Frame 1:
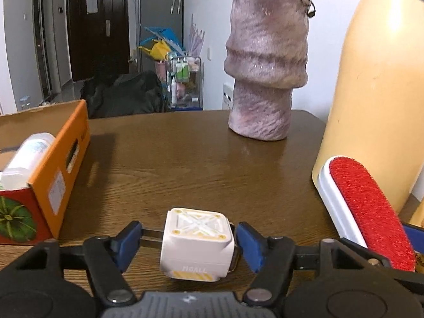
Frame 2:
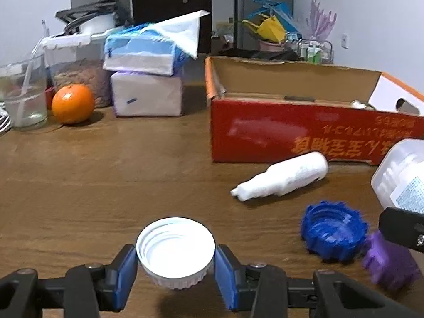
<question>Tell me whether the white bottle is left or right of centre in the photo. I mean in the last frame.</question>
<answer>right</answer>
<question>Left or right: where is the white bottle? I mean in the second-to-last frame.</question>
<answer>left</answer>
